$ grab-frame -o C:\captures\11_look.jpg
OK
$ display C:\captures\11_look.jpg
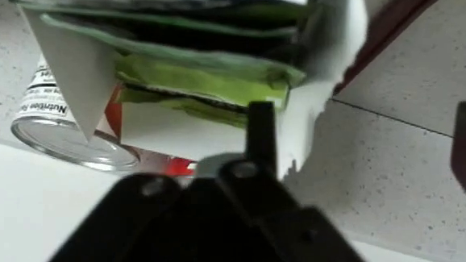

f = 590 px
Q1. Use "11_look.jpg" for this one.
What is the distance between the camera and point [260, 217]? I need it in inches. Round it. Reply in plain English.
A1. The camera is 4 inches from point [260, 217].

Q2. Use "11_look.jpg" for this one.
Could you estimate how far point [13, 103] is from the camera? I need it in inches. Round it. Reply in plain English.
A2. Estimated at 16 inches.

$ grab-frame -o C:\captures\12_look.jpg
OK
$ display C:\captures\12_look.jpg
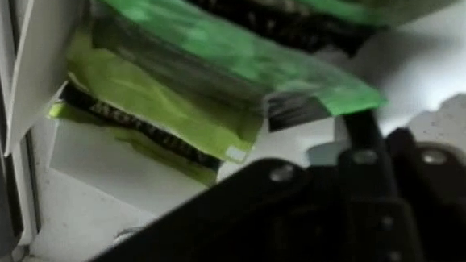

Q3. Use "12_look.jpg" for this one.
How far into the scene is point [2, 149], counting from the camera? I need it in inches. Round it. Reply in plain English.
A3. Approximately 15 inches.

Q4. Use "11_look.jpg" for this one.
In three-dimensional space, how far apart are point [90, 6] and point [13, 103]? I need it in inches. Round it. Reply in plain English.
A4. approx 12 inches

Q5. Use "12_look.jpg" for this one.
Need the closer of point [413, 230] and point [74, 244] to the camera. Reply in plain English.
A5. point [413, 230]

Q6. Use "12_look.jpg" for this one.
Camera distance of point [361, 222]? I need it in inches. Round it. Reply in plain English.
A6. Estimated at 4 inches.

